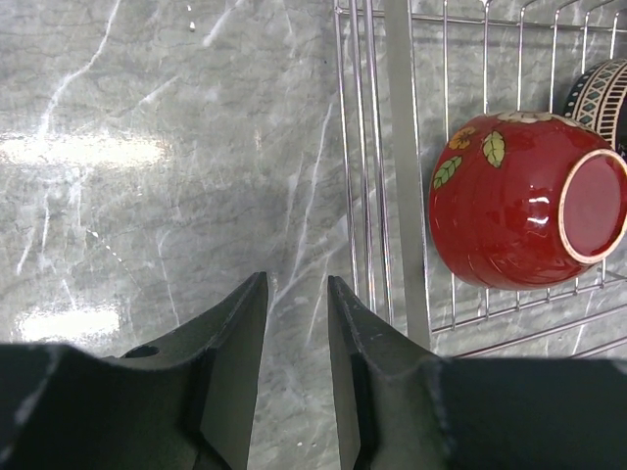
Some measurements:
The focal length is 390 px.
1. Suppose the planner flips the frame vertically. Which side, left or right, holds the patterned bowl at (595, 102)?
Right.
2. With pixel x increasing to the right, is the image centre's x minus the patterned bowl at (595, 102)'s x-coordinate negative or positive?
Negative.
